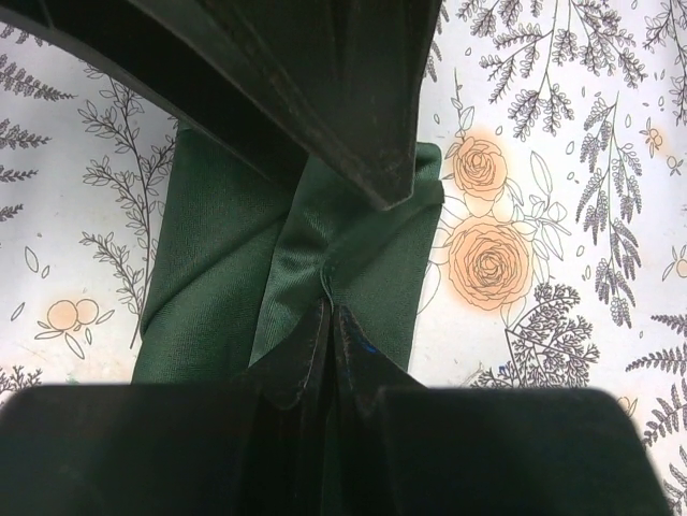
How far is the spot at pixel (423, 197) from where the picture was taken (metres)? Depth: 0.169 metres.
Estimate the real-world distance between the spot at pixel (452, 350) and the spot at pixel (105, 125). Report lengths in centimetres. It's about 15.9 centimetres.
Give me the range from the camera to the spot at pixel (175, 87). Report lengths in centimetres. I'd estimate 10.5 centimetres.
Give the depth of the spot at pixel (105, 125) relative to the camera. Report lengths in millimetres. 152 millimetres or so.
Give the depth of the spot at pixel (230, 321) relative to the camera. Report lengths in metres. I'd estimate 0.148 metres.
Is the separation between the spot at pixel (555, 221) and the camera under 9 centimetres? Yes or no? No
